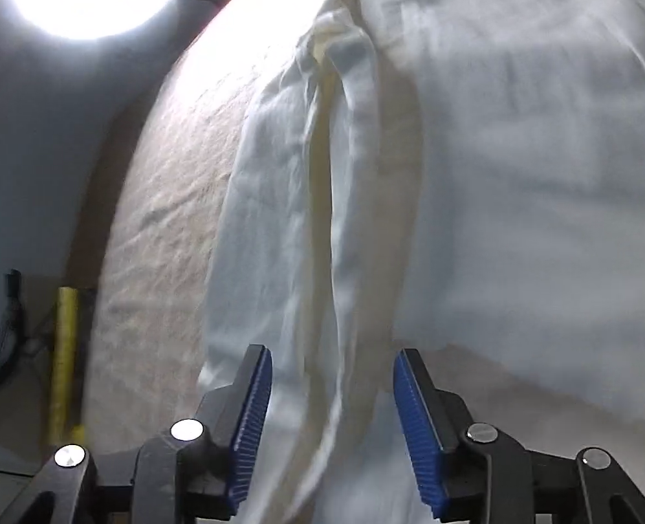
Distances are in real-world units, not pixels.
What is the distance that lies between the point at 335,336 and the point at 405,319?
29 millimetres

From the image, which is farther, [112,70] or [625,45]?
[112,70]

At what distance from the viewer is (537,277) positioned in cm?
9.7

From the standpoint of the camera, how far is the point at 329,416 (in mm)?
132

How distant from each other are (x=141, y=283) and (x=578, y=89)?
357 mm

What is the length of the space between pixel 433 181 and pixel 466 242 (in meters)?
0.026

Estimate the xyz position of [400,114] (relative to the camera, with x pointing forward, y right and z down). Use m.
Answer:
(0.146, 0.030, -0.057)

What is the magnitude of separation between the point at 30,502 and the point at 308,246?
129mm

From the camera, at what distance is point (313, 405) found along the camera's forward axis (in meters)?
0.136

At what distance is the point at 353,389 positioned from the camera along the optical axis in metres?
0.128

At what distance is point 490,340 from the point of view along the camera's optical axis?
102 millimetres

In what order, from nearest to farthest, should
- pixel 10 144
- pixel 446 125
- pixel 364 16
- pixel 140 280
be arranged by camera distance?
pixel 446 125 < pixel 364 16 < pixel 140 280 < pixel 10 144

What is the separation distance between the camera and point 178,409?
232 mm

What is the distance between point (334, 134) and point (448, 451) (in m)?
0.131

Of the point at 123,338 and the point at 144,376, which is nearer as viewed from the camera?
the point at 144,376

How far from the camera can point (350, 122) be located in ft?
0.508

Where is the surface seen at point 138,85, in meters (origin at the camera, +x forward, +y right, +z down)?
(1.924, -1.045, -0.988)

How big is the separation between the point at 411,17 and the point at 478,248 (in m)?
0.123

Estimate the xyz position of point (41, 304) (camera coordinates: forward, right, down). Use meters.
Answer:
(1.882, -1.624, 0.258)

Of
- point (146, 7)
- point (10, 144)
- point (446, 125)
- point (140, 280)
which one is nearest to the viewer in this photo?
point (446, 125)

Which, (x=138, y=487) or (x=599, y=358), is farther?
(x=599, y=358)

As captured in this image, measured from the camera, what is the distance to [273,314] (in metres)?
0.161

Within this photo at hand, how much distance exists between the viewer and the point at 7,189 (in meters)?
1.670
